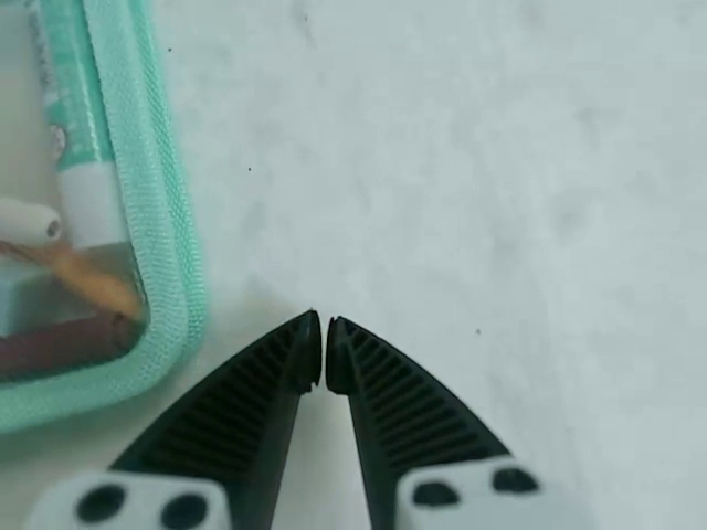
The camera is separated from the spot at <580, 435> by 6.3 inches.
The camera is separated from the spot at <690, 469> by 6.4 inches.
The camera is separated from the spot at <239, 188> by 6.4 inches.
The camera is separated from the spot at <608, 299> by 6.5 inches.
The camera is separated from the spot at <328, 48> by 6.6 inches.
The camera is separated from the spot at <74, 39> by 5.2 inches.
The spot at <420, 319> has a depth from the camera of 6.4 inches.
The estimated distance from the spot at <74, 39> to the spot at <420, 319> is 5.0 inches.
